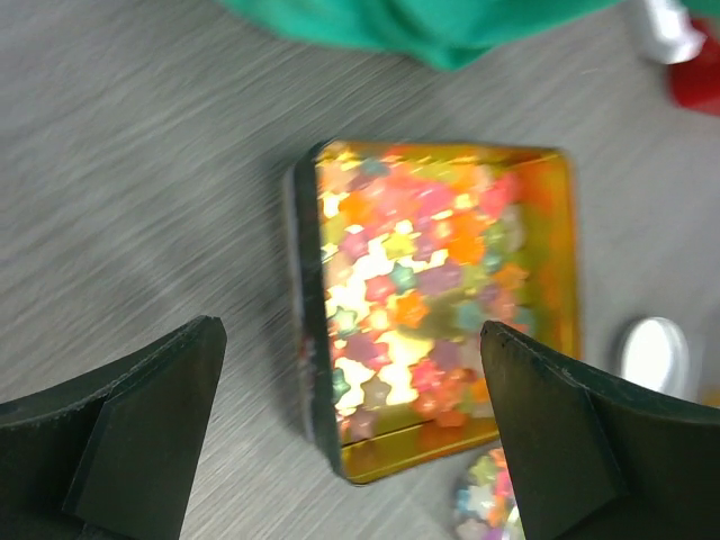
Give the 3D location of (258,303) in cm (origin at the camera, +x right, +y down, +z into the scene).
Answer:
(-5.7, 1.7, 24.5)

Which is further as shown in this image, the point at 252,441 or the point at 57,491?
the point at 252,441

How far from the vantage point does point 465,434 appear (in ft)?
0.845

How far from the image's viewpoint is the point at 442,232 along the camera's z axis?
28.5 centimetres

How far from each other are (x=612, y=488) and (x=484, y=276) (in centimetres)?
23.2

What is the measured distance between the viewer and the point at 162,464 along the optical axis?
0.102 m

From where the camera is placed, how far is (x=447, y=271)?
28.8 centimetres

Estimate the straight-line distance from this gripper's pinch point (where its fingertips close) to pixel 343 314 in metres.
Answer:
0.111

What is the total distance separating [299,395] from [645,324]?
31.8 cm

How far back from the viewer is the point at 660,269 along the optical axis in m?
0.401

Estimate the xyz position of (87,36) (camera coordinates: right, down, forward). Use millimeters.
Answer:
(-131, -113, 208)

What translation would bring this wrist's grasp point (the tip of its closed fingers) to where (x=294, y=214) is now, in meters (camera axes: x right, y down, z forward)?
(-0.033, -0.050, 0.094)

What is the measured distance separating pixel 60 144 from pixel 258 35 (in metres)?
0.117

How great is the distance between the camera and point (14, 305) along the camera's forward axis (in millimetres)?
197

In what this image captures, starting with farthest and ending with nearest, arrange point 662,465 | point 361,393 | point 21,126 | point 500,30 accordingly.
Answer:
point 361,393 → point 500,30 → point 21,126 → point 662,465

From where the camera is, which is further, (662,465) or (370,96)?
(370,96)

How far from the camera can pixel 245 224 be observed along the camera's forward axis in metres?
0.241

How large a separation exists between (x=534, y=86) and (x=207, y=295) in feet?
0.919

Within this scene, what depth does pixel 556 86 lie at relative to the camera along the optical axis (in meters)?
0.342

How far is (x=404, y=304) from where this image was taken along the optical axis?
276 millimetres

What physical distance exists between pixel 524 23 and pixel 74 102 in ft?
0.737

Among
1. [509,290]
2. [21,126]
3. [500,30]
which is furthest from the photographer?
[509,290]

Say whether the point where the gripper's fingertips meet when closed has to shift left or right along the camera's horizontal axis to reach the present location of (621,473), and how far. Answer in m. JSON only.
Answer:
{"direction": "right", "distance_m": 0.045}

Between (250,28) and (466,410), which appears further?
(466,410)

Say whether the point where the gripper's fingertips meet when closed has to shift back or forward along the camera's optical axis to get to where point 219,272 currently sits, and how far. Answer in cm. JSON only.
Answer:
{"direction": "forward", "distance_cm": 8.6}

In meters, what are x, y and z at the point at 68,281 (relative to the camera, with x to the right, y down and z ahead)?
(-0.138, 0.004, 0.206)

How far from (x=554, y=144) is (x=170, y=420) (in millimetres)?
334
